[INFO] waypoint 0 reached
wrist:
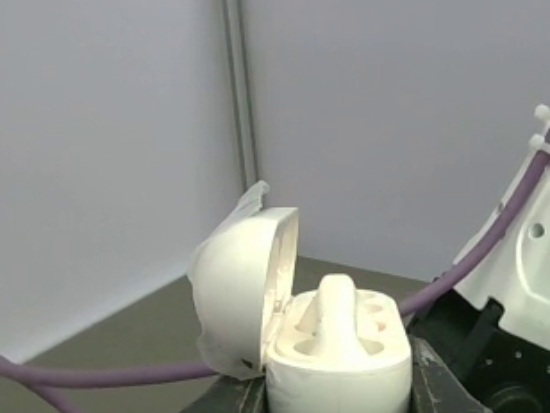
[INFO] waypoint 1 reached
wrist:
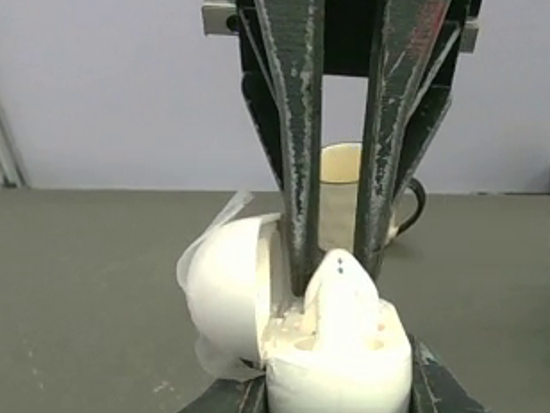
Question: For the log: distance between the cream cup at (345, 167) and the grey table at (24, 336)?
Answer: roughly 0.341 metres

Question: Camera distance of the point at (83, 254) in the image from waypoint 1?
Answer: roughly 0.779 metres

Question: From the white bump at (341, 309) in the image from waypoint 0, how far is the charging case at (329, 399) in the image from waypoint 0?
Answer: roughly 0.016 metres

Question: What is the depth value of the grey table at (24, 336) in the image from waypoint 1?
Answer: roughly 0.659 metres

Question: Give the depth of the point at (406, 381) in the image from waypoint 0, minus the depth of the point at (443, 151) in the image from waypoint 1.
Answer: -0.720 metres

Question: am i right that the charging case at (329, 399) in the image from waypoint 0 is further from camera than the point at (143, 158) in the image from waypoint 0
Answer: no

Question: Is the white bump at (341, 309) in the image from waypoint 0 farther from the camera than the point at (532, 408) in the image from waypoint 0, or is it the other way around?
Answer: the point at (532, 408) in the image from waypoint 0

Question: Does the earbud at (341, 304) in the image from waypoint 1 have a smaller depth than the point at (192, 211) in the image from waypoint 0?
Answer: yes

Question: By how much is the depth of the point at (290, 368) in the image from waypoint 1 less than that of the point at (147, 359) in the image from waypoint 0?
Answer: 0.670 metres

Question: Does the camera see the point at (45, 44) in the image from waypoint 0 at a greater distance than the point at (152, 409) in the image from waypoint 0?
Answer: yes

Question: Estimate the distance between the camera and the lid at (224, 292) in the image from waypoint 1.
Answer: roughly 0.109 metres

